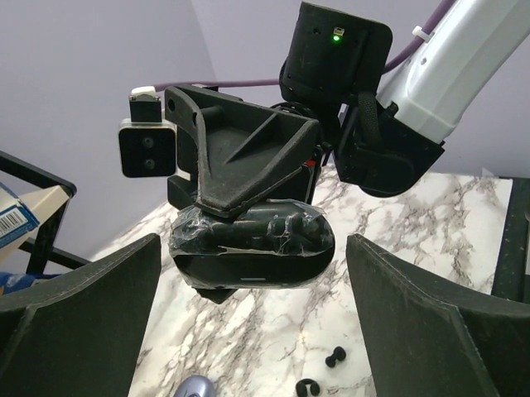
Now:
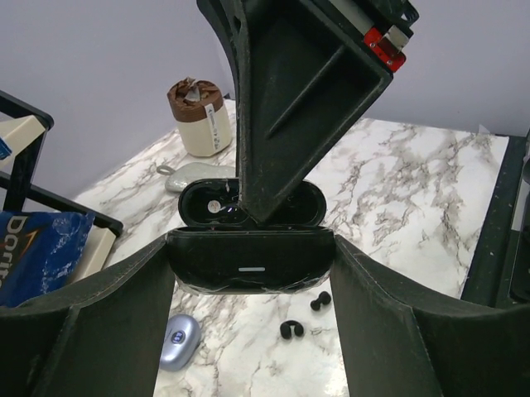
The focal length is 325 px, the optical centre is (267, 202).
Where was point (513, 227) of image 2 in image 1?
[526, 272]
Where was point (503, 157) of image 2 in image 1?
[508, 200]
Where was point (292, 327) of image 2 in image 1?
[308, 386]
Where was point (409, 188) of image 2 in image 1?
[417, 235]
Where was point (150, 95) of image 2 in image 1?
hidden
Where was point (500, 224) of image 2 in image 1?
[514, 268]
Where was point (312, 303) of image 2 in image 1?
[327, 359]
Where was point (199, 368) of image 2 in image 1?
out of view
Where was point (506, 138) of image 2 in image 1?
[510, 180]
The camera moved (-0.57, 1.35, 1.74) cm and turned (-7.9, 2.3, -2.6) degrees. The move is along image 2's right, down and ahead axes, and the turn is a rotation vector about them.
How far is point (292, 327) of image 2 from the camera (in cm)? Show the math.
Match in image 1: (308, 386)
Lens distortion: small
Without the rotation = (308, 386) rotated by (7.9, -2.3, 2.6) degrees = (286, 331)
Disparity in x = 286 - 292 = -6 px, too small to triangulate
Depth by eye ≈ 37.6 cm
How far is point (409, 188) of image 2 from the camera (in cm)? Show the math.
Match in image 1: (417, 235)
Lens distortion: small
Without the rotation = (417, 235) rotated by (7.9, -2.3, 2.6) degrees = (400, 196)
Disparity in x = 400 - 409 = -9 px, too small to triangulate
Depth by eye ≈ 51.6 cm
